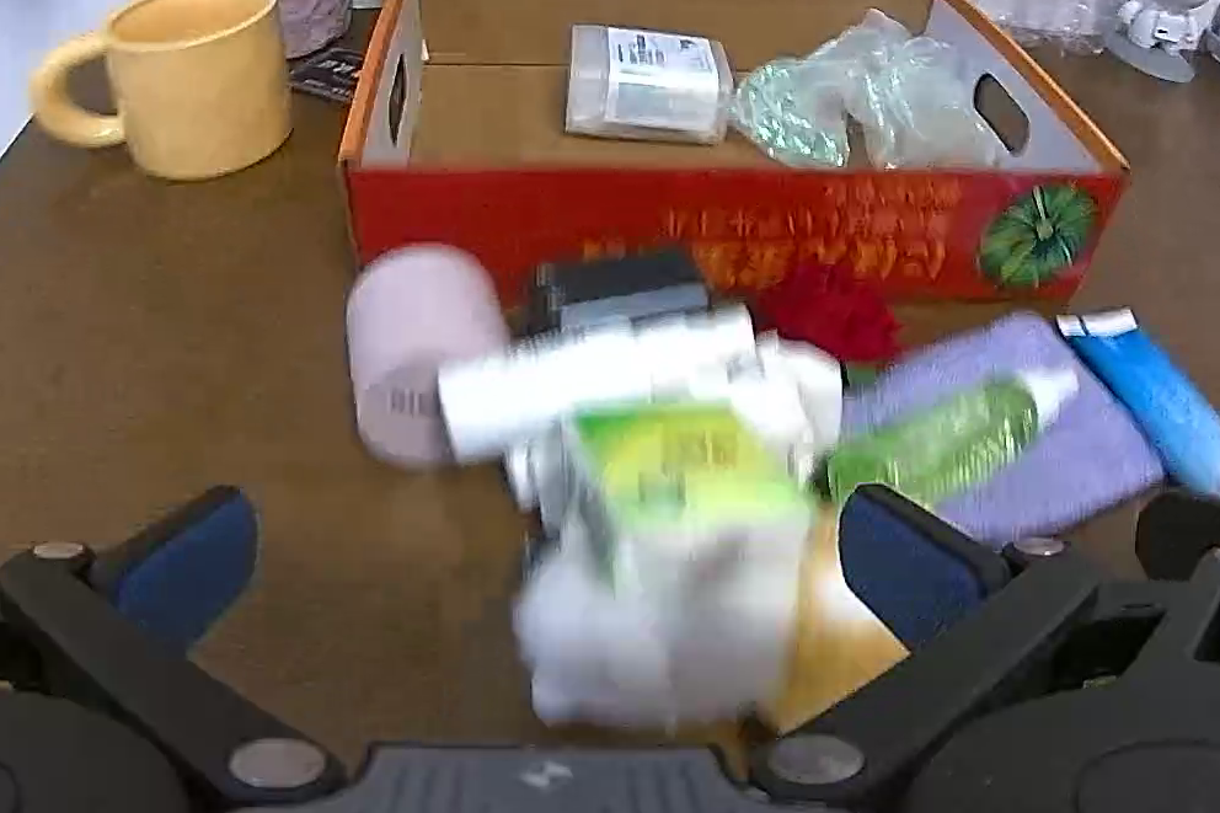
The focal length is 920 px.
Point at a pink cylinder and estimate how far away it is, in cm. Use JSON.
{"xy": [416, 348], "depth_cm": 27.8}
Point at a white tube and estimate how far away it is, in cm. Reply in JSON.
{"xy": [598, 381], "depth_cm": 26.7}
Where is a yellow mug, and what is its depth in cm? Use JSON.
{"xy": [193, 81], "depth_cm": 40.7}
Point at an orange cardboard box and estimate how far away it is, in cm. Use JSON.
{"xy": [722, 224], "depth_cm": 34.1}
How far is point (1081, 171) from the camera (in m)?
0.333
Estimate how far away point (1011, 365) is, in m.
0.330
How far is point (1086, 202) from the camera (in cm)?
34.2
